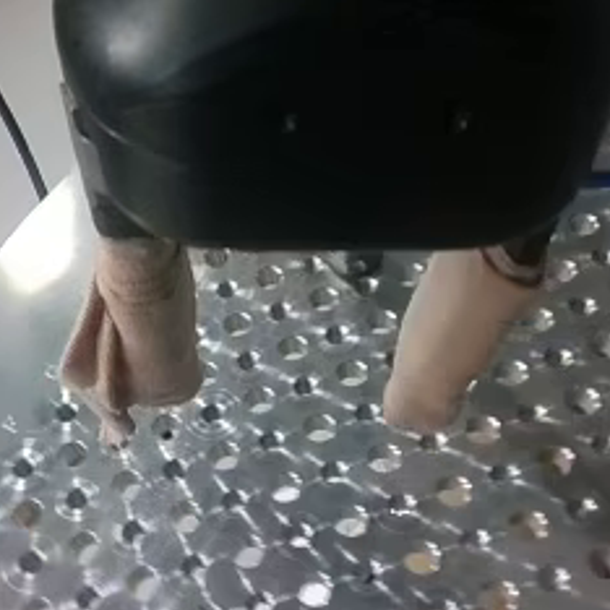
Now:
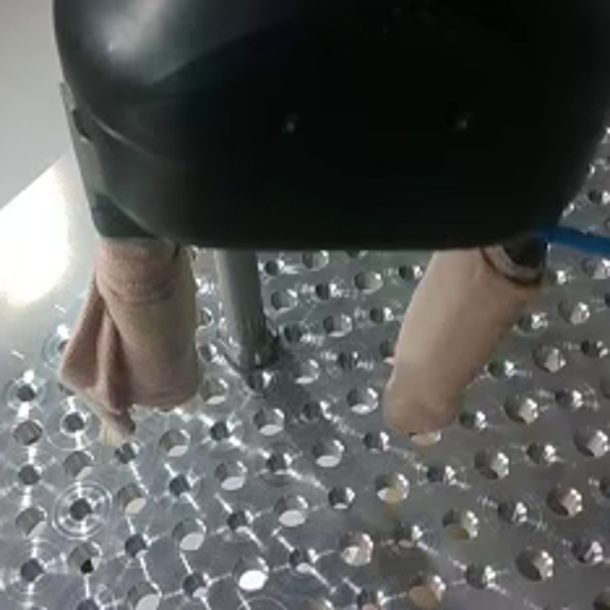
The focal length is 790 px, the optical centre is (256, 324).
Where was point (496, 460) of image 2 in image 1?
[608, 340]
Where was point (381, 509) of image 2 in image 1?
[503, 393]
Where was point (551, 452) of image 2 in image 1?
out of view
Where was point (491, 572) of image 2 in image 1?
out of view
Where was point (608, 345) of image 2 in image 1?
out of view
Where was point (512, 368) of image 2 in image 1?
out of view
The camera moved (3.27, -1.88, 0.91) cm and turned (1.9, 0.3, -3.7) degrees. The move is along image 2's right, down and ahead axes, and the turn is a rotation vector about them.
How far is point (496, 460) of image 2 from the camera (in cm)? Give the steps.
Same point in image 1: (608, 340)
Lens distortion: small
Corrected for the turn = (608, 340) rotated by (-1.9, -0.3, 3.7) degrees = (601, 389)
Shift in x = 601 - 496 = 105 px
Pixels from centre = 601 - 256 = 345 px
Depth = (focal length * move right - pixels from centre * move ahead) / shift = (790 * 3.27 - 345 * 0.91) / 105 = (2583.3 - 313.95) / 105 = 2269.35 / 105 = 21.6 cm
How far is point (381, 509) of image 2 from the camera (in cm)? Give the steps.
Same point in image 1: (503, 393)
Lens distortion: small
Corrected for the turn = (503, 393) rotated by (-1.9, -0.3, 3.7) degrees = (494, 435)
Shift in x = 494 - 381 = 113 px
Pixels from centre = 494 - 256 = 238 px
Depth = (focal length * move right - pixels from centre * move ahead) / shift = (790 * 3.27 - 238 * 0.91) / 113 = (2583.3 - 216.58) / 113 = 2366.72 / 113 = 20.9 cm
